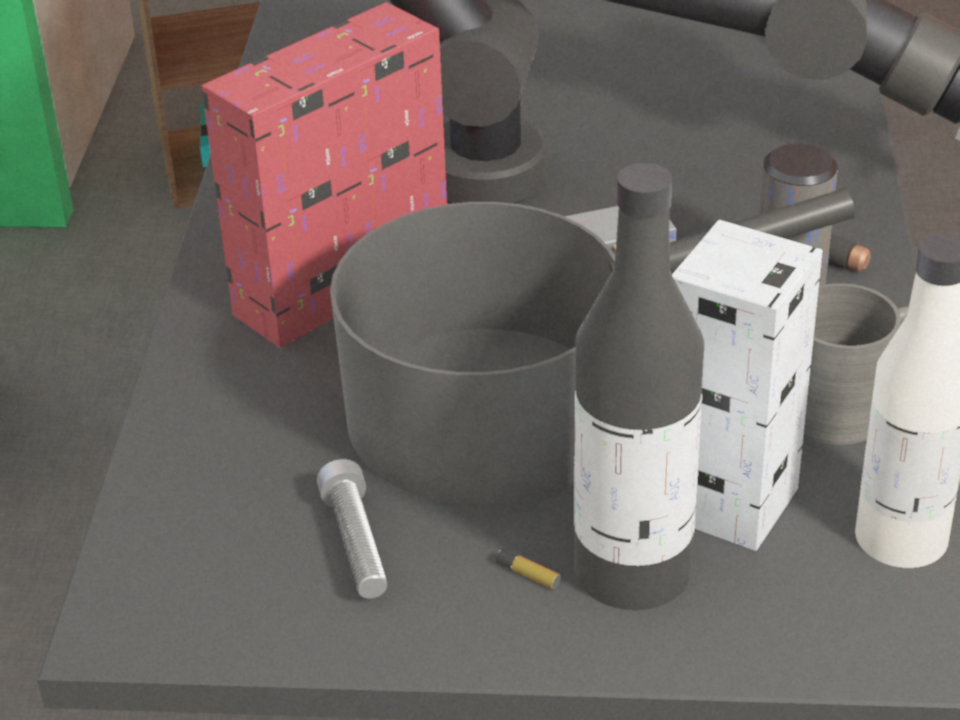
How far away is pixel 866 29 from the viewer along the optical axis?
1448mm

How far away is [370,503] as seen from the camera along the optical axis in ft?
4.23

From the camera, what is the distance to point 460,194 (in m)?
1.56

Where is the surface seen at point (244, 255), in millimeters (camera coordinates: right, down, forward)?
(-174, -77, 1403)

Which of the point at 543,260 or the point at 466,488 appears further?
the point at 543,260

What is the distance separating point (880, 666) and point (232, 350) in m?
0.54

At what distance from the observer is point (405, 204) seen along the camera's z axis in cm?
145.3

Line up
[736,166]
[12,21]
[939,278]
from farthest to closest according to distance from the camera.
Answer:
[12,21] → [736,166] → [939,278]

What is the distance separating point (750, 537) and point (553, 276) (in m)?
0.26

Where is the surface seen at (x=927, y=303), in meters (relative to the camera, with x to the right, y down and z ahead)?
(0.264, -0.033, 1.118)

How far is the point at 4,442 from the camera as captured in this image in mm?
2539

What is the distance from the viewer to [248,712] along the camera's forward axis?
1181 millimetres

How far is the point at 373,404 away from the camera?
1.27m

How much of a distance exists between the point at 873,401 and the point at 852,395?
117 mm

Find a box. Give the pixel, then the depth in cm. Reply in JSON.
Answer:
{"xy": [750, 374], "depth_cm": 116.0}

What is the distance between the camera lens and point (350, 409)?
1.31 m

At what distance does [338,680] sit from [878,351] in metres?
0.42

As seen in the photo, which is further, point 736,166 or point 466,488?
point 736,166
